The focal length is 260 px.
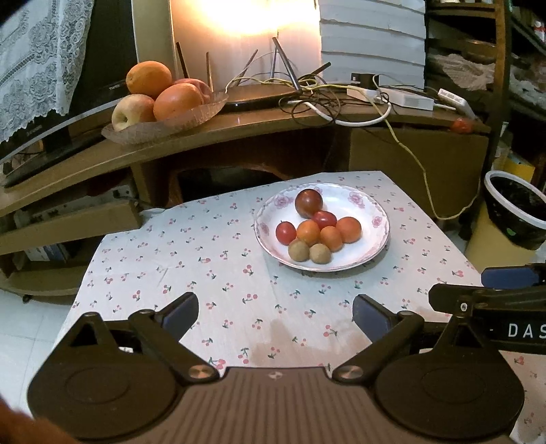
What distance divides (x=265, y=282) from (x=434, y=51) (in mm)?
946

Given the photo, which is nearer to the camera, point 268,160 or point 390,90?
point 268,160

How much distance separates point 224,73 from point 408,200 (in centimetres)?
63.3

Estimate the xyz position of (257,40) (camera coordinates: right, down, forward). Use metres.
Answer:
(-0.052, -0.586, 0.593)

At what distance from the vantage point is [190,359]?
0.217 feet

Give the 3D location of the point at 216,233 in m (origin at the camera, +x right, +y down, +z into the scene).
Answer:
(-0.090, -0.005, 0.385)

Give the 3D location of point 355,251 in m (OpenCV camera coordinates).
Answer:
(0.104, 0.019, 0.316)

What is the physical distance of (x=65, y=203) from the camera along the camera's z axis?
40.3 cm

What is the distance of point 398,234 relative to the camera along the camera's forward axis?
34.3 centimetres

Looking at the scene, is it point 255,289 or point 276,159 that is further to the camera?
point 276,159

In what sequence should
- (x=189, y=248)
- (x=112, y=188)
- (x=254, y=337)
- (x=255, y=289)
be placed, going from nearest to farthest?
1. (x=254, y=337)
2. (x=255, y=289)
3. (x=189, y=248)
4. (x=112, y=188)

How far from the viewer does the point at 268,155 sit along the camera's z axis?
0.500m

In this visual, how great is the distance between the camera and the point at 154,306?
0.941ft

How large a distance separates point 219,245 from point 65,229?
35.1cm

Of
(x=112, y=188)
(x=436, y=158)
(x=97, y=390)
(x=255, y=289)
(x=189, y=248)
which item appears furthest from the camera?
(x=436, y=158)

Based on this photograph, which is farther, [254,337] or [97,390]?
[254,337]

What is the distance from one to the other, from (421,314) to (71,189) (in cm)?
67.1

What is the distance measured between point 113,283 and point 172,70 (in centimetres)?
47.3

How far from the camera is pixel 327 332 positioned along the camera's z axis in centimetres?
24.8

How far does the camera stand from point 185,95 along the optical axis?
332 mm

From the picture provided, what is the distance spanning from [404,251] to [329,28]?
0.666m

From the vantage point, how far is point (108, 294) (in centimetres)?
29.9

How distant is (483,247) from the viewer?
1.699ft
